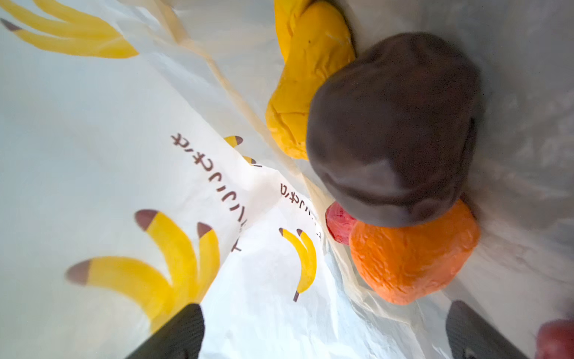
(1) Find the dark brown fruit and give the pixel.
Solution: x=392, y=128
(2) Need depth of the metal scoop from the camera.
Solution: This photo doesn't show any metal scoop.
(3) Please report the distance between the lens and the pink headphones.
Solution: I'd need a view that shows the pink headphones, and this one doesn't.
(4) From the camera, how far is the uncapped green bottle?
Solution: I don't see the uncapped green bottle anywhere in the frame.
